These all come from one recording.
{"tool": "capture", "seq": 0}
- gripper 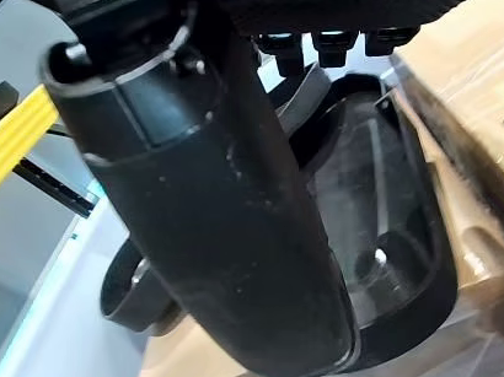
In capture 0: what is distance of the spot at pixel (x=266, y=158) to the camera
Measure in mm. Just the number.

62

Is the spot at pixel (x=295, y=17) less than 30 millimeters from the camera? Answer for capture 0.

No

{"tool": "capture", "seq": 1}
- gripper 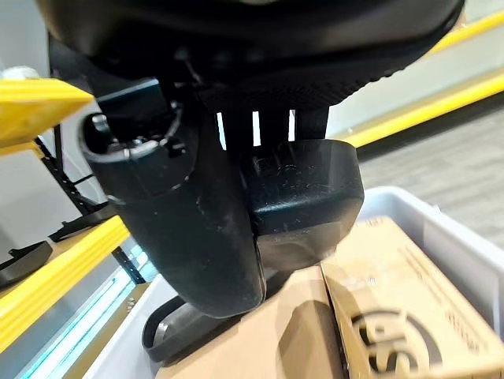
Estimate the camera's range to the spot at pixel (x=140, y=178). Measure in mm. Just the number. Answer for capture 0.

57

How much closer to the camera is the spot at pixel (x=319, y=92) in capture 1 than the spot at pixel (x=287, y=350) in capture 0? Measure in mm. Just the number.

23

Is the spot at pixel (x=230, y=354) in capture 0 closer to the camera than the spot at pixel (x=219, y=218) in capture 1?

No

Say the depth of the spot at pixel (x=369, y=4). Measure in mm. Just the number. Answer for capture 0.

59

